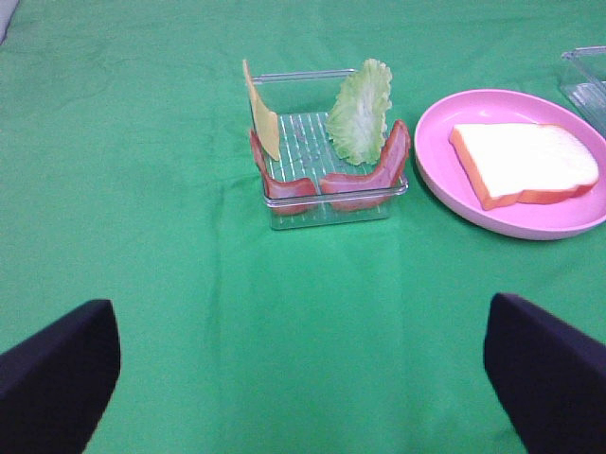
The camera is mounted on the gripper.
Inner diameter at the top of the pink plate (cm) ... 19.6
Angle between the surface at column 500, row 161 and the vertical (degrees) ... 90
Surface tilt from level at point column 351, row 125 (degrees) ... 68
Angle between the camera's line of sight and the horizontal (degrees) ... 53
